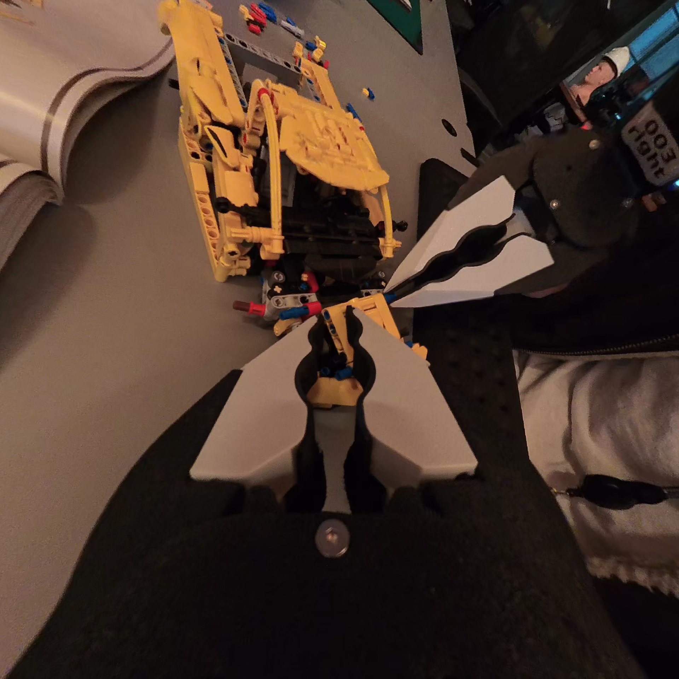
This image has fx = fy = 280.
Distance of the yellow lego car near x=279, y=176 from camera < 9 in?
yes

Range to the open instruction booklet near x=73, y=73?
About 12.7 cm from the camera.

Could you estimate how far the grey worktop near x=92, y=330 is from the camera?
Depth: 12.5 cm.

